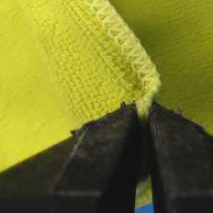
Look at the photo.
> Can you see whether the spot at 150,140 or the spot at 12,170 is farther from the camera?
The spot at 150,140.
> Range to the spot at 165,18? A rough figure will do. Say it as you would aloud.
Twenty centimetres.
> Say the depth of the spot at 155,52. A rough figure will do. Say it as you would aloud.
Twenty centimetres.
> Given the spot at 92,174 and the spot at 144,26, return the one farther from the camera.
The spot at 144,26.
> Taking depth into account, what's the distance between the spot at 165,18 and the spot at 12,170? A rough figure will do. Say it as you would aloud.
Twelve centimetres.
> Give me the depth of the spot at 166,171. A rough figure will do. Say it as you would aloud.
Ten centimetres.
